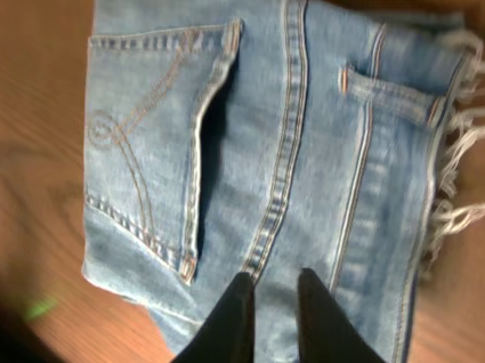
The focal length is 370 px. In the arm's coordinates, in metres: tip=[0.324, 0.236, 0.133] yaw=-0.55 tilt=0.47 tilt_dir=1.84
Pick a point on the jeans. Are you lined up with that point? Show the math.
Jeans: pixel (272, 115)
Spot straight below the gripper: (341, 214)
Gap right in the picture ≈ -0.037 m
Gap up in the picture ≈ 0.049 m
Picture right, in the arm's axes = (cos(yaw), sin(yaw)) = (cos(-0.55), sin(-0.55)) = (0.853, -0.523)
Picture up, in the arm's axes = (-sin(yaw), cos(yaw)) = (0.523, 0.853)
Move = gap right × picture right + gap up × picture up = -0.037 × (0.853, -0.523) + 0.049 × (0.523, 0.853) = (-0.006, 0.061) m
New position = tip + move = (0.324, 0.236) + (-0.006, 0.061) = (0.318, 0.297) m
Length of the move = √((-0.006)² + 0.061²) = 0.061 m
Lined up (within 0.02 m)? 0.061 ≥ 0.02, so no
